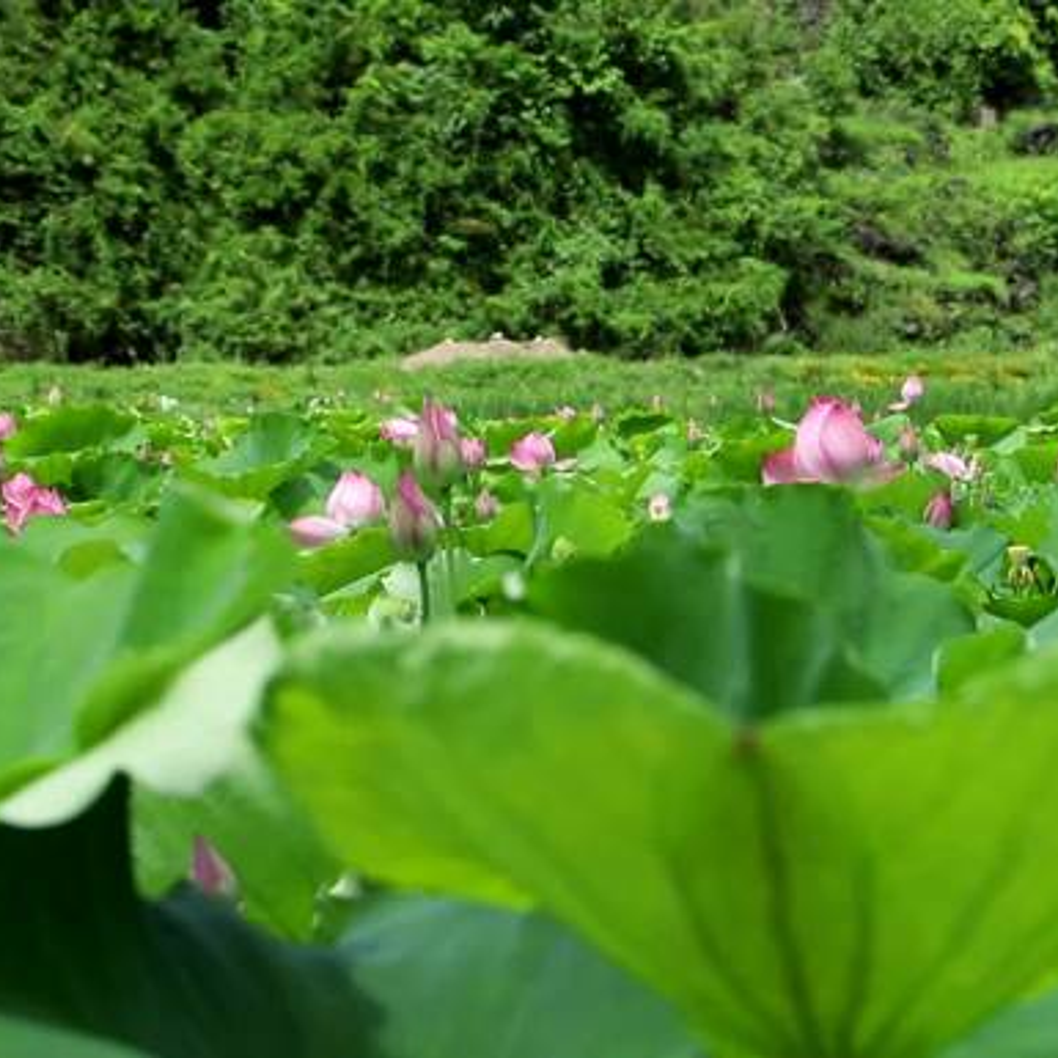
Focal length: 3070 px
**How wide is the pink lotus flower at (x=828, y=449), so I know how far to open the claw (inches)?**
Best guess: 6.6 in.

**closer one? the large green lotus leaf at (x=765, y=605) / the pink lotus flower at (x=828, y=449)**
The large green lotus leaf is nearer the lens.

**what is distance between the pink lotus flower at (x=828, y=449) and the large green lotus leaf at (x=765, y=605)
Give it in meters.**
About 1.835 m.

